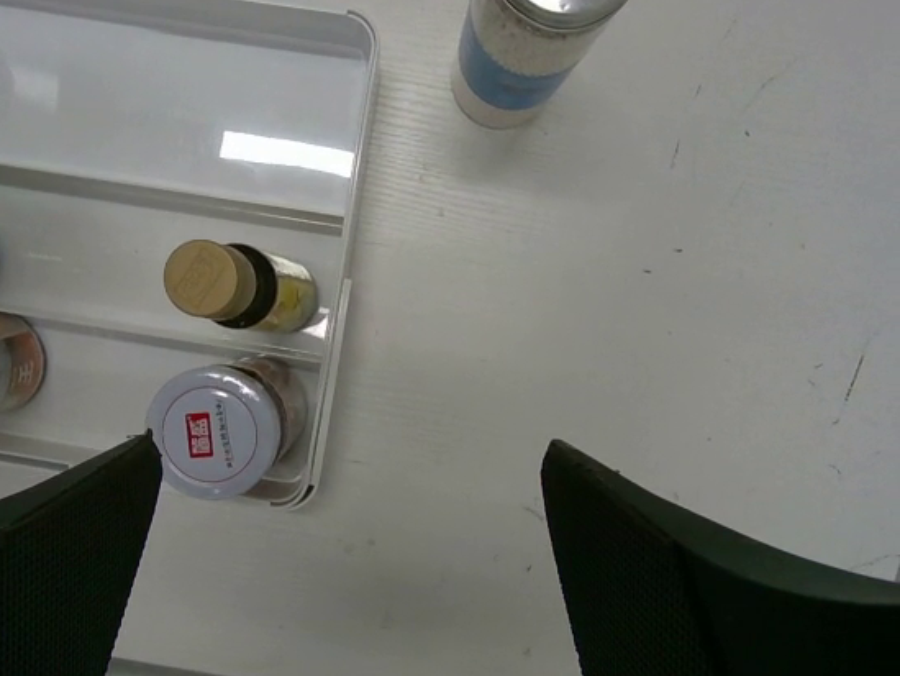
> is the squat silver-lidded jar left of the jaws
no
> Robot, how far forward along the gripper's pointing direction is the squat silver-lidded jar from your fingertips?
about 7.0 in
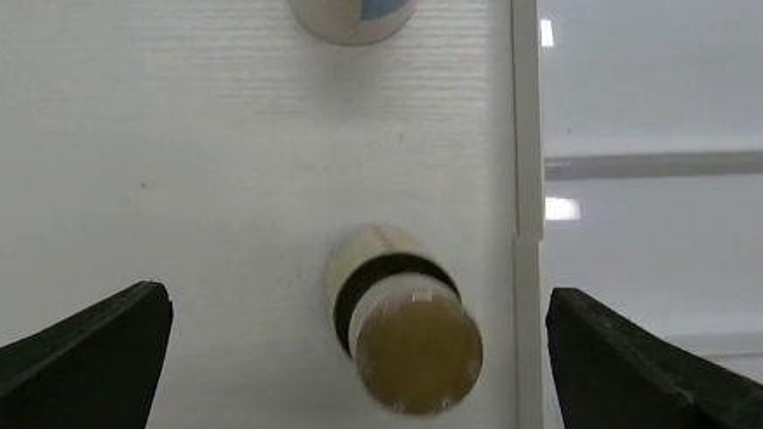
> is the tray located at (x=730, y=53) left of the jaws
no
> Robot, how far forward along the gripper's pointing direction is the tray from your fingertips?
about 6.5 in
